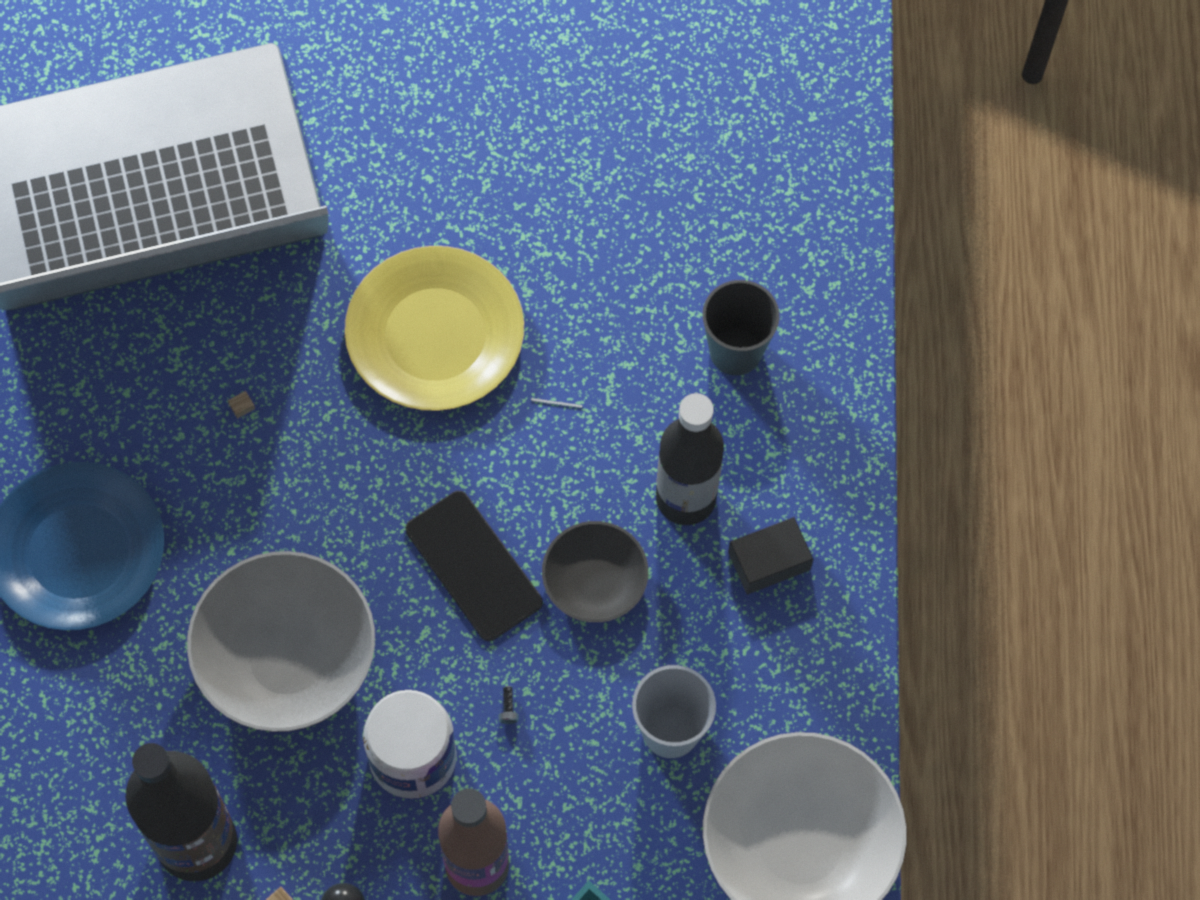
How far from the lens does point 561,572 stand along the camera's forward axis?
8.638 feet

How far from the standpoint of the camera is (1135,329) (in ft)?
11.172

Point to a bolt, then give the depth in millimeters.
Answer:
[508, 707], 2577 millimeters

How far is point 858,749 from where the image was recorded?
2525mm

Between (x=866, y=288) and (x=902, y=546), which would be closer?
(x=866, y=288)

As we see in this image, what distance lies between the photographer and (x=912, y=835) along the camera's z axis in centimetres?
317.3

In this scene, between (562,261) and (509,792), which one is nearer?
(509,792)

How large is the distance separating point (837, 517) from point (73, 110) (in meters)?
0.886

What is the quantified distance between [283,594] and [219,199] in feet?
1.407

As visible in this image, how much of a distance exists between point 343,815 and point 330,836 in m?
0.023

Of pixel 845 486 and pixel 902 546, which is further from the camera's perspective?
pixel 902 546

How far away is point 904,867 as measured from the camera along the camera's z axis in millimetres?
3160

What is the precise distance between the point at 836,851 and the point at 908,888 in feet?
2.097

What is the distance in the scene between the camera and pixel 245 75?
9.238 feet

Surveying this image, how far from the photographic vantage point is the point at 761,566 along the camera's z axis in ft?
8.554

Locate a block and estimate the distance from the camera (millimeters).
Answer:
(770,555), 2611 millimeters

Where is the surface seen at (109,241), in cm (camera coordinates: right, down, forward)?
(-49.3, -21.0, 274.6)

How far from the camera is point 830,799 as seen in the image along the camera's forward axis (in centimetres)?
255.6

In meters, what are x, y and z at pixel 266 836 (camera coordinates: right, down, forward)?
(-0.311, 0.360, 2.544)
